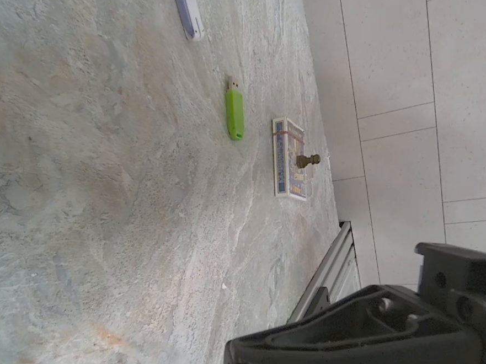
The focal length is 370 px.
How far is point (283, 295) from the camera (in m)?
0.438
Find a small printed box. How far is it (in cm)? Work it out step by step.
Location: (289, 139)
Endpoints: (288, 119), (291, 197)
Span in pixels = √((291 − 288)² + (197 − 119)²) = 78 px
True span ≈ 8.8 cm
Depth = focal length × true span / span in pixels = 370 × 8.8 / 78 = 41.7 cm
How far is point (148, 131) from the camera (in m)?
0.257
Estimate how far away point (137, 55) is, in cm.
25.1
